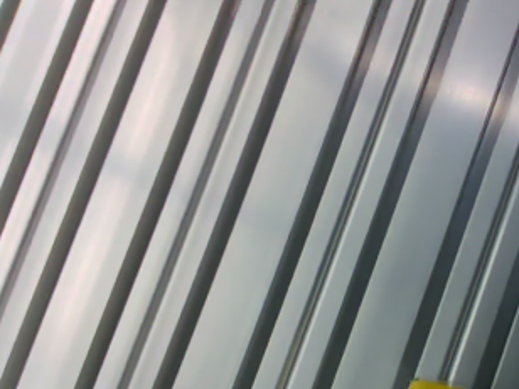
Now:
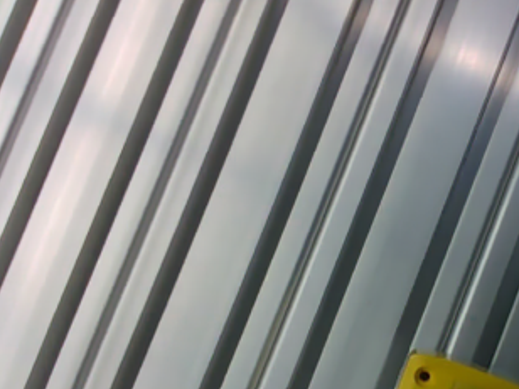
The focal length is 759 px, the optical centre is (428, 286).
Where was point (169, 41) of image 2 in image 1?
[188, 101]
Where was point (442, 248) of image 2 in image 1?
[442, 282]
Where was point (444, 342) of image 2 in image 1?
[445, 371]
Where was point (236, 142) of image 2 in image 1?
[250, 190]
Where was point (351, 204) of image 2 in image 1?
[356, 244]
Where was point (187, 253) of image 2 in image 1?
[207, 294]
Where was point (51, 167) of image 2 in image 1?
[82, 219]
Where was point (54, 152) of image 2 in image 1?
[85, 205]
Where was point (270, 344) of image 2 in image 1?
[285, 376]
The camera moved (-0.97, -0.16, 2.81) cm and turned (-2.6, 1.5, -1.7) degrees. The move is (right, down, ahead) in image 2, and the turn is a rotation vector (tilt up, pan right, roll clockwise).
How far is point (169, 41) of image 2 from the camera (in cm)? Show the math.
In image 1: (188, 101)
Lens distortion: small
Without the rotation = (188, 101) rotated by (2.6, -1.5, 1.7) degrees = (169, 55)
Shift in y = 55 − 41 = 14 px
Pixels from centre = 55 − 286 = -231 px
Depth = (focal length × move down − pixels from centre × move ahead) / shift = (759 × (-0.16) − (-231) × 2.81) / 14 = (-121.44 − (-649.11)) / 14 = 527.67 / 14 = 37.7 cm
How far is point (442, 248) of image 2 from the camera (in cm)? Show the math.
In image 1: (442, 282)
Lens distortion: small
Without the rotation = (442, 282) rotated by (2.6, -1.5, 1.7) degrees = (423, 248)
Shift in x = 423 − 442 = -19 px
Pixels from centre = 423 − 428 = -5 px
Depth = (focal length × move right − pixels from centre × move ahead) / shift = (759 × (-0.97) − (-5) × 2.81) / (-19) = (-736.23 − (-14.05)) / (-19) = -722.18 / (-19) = 38.0 cm
